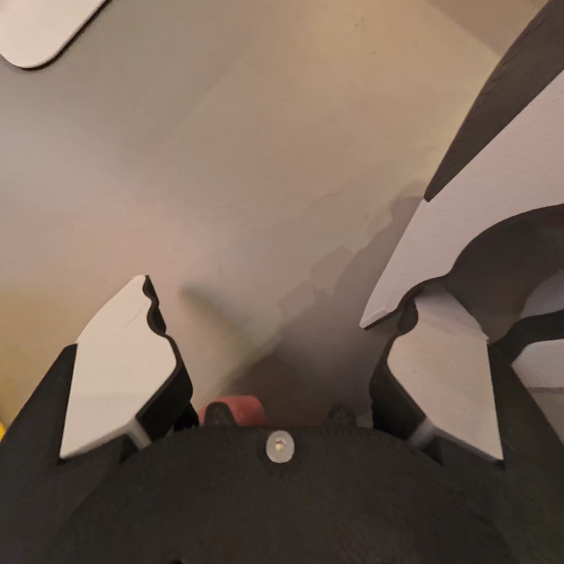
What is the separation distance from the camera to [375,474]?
45 mm

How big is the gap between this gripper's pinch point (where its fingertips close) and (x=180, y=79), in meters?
0.153

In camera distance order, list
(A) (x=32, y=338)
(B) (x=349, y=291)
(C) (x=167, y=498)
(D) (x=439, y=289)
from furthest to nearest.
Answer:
1. (A) (x=32, y=338)
2. (B) (x=349, y=291)
3. (D) (x=439, y=289)
4. (C) (x=167, y=498)

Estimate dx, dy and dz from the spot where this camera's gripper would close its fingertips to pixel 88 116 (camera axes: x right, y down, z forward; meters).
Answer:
(-0.142, -0.111, 0.031)

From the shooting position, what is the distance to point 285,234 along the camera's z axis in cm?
14.6

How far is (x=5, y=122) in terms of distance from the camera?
183 millimetres

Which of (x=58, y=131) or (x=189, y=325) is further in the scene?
(x=58, y=131)

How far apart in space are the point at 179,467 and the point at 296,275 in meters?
0.108

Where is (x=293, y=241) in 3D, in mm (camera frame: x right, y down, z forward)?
(7, -25, 144)

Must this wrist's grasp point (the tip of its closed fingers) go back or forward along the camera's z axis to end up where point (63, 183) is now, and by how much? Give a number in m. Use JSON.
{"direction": "forward", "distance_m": 0.027}

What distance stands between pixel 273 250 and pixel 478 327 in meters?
0.103

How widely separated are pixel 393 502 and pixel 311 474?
1.5 cm

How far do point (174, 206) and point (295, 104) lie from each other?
10.4 centimetres

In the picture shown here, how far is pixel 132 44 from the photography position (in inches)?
6.94

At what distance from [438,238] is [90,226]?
8.02 inches

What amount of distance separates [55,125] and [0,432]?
213 mm

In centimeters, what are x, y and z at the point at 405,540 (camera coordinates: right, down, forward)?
(2.0, 4.1, 3.8)

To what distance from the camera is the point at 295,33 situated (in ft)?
0.527

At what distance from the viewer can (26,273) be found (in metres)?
0.165

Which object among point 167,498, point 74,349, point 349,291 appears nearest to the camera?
point 167,498

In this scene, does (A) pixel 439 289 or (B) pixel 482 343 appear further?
(A) pixel 439 289

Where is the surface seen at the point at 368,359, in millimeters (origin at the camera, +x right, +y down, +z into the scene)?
(48, 43, 131)

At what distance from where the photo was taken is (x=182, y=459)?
0.047 meters

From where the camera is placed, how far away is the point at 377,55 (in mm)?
151

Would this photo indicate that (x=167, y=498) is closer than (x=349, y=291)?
Yes

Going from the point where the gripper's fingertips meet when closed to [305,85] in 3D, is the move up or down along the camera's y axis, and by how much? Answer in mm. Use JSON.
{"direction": "up", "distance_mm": 119}

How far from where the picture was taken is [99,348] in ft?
0.246
